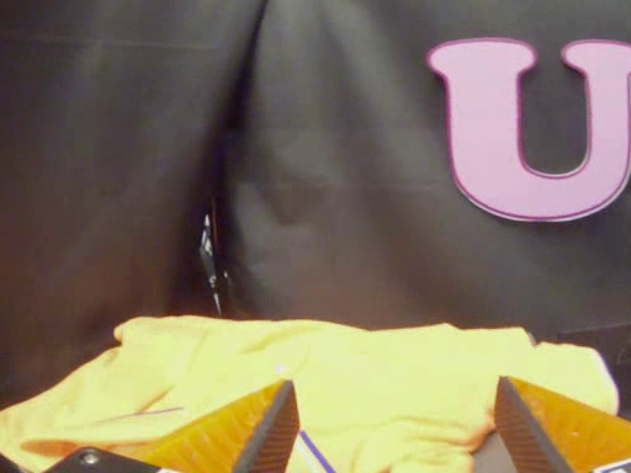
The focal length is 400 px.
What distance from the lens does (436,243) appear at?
553 mm

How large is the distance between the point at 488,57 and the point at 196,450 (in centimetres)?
57.6

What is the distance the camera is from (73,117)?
38.2cm

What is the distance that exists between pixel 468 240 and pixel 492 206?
0.065 metres

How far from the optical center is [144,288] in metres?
0.498

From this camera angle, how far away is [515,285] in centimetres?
51.9

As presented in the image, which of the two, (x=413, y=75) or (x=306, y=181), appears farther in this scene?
(x=306, y=181)

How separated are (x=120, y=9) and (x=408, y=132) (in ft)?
1.477

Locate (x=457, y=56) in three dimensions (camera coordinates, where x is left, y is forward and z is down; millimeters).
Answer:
(-187, 482, -290)

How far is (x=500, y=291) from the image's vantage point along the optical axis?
529mm

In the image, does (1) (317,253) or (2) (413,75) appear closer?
(2) (413,75)

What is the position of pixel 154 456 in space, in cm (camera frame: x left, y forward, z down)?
(4.9, 9.1, 6.9)

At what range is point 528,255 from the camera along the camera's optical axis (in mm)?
505

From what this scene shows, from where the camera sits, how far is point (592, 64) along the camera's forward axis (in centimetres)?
40.5

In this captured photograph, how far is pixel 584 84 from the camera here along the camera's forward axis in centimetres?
42.1

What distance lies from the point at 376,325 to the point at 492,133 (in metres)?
0.371

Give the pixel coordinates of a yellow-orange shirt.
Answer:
(365,404)
